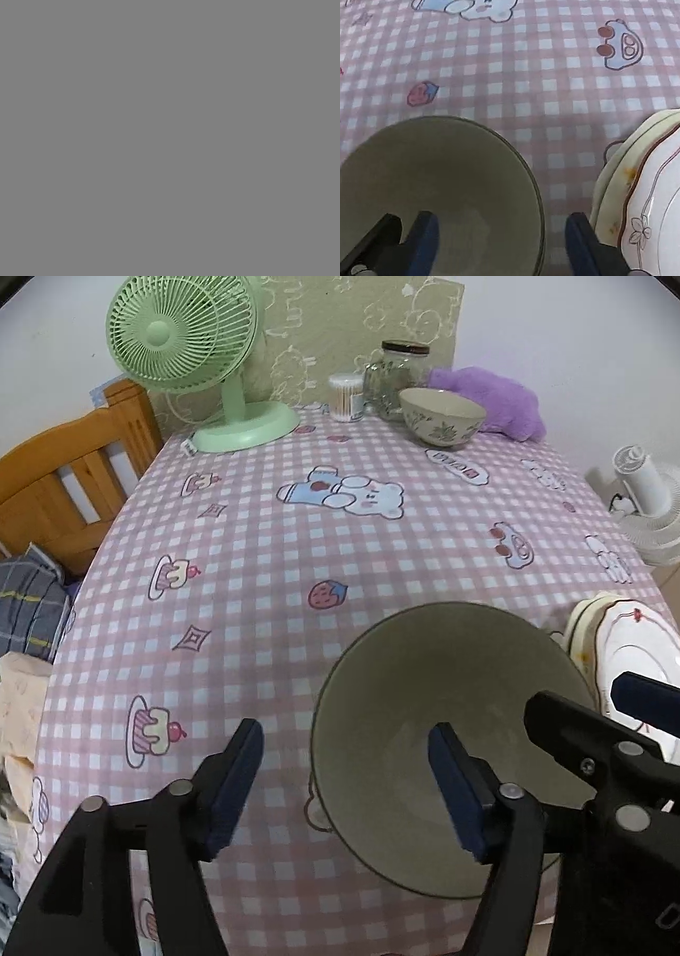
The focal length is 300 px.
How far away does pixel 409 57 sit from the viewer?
0.303m

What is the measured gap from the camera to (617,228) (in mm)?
163

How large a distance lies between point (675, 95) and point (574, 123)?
102mm

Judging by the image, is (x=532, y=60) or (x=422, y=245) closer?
(x=422, y=245)

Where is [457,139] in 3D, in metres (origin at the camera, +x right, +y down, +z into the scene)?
(-0.028, 0.001, 0.160)

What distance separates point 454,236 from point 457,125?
0.059 meters

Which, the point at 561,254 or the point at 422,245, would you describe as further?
the point at 561,254

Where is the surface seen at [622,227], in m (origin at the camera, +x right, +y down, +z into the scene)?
(0.064, 0.051, 0.158)

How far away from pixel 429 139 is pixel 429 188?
0.027m

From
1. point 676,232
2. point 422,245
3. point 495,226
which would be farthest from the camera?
point 676,232

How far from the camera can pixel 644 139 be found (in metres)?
0.190

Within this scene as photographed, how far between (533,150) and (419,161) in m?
0.104

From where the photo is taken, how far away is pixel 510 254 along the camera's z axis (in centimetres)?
13.2

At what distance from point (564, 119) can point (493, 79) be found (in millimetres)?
76

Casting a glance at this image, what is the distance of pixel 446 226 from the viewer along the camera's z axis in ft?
0.503

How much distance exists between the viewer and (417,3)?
34.4cm

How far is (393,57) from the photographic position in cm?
30.7

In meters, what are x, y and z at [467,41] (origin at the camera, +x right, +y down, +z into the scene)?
(-0.043, -0.099, 0.300)

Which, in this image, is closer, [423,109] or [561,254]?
[561,254]

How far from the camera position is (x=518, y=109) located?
10.21 inches

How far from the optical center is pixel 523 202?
0.139 metres

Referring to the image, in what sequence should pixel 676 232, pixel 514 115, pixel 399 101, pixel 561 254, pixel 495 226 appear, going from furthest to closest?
pixel 399 101 → pixel 514 115 → pixel 561 254 → pixel 676 232 → pixel 495 226

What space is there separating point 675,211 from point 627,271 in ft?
0.408
